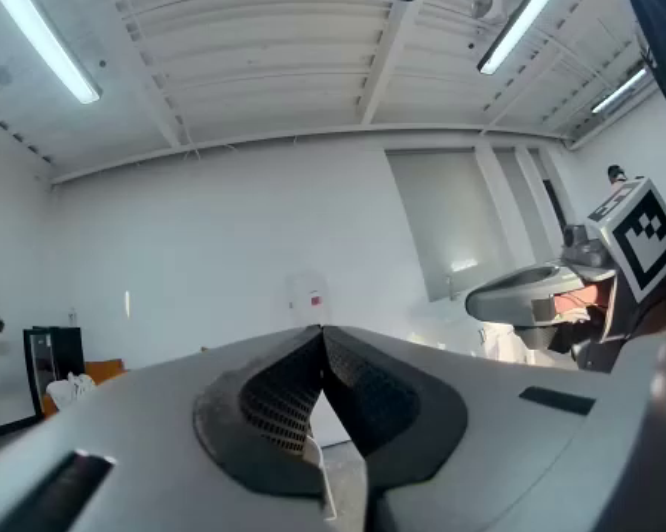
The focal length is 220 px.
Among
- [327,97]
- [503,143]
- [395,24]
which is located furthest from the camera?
[503,143]

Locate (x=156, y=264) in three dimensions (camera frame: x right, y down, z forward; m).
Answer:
(-1.738, 0.054, 1.867)

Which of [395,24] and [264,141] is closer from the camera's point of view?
[395,24]

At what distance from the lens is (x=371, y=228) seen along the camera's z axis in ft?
7.386

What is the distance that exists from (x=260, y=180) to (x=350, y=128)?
1.178 m

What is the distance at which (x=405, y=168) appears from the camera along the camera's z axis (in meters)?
2.627

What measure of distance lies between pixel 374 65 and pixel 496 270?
2.846 meters

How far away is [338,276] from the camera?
214.1cm

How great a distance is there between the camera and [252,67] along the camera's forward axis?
1357 millimetres

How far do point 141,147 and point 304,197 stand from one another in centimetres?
196.9

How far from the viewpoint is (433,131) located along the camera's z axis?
2566 mm

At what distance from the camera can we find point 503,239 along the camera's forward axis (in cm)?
277.6

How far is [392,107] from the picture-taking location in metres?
2.185

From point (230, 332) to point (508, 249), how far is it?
3.566 metres

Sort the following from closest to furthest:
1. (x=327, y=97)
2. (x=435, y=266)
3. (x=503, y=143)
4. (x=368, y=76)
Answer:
(x=368, y=76), (x=327, y=97), (x=435, y=266), (x=503, y=143)

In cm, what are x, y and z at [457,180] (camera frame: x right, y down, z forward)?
(175.7, -112.9, 275.4)

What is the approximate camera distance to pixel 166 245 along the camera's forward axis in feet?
6.253

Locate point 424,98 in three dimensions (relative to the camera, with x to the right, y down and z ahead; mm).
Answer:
(1154, -1945, 2112)

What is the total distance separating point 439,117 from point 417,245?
1771 mm

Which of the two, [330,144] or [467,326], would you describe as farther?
[330,144]

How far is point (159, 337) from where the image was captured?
1804 mm

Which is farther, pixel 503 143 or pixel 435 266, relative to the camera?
pixel 503 143

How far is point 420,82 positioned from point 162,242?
10.649 ft
